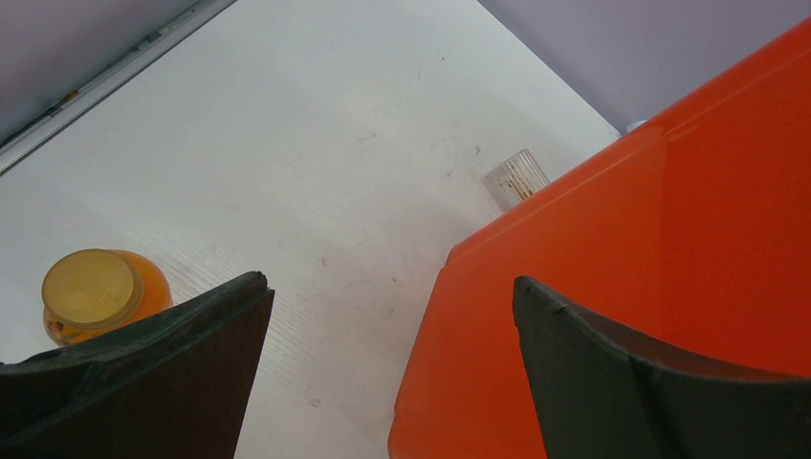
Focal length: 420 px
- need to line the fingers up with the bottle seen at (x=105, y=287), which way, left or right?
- left
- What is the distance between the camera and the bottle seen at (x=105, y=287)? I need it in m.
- 0.207 meters
